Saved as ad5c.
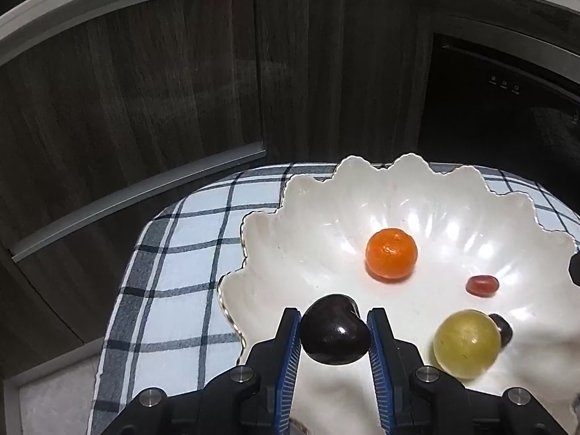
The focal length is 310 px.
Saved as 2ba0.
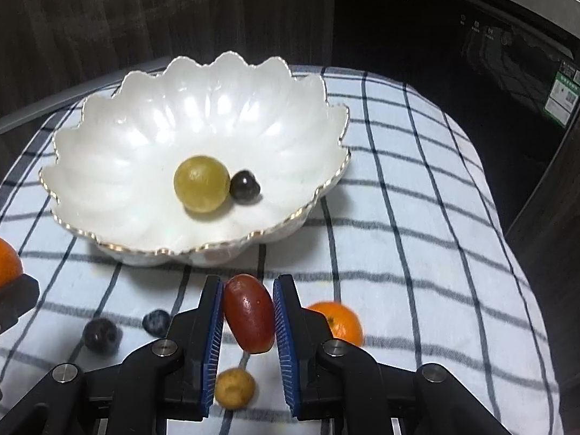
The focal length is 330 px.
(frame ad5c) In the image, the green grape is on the right.
